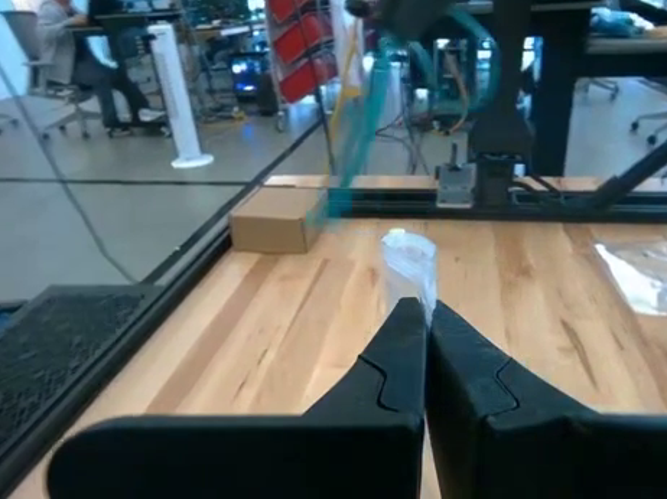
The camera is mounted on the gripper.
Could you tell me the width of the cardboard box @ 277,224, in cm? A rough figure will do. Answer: I'd estimate 12 centimeters.
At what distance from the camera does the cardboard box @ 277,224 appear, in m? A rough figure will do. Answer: Somewhere near 0.61 meters.
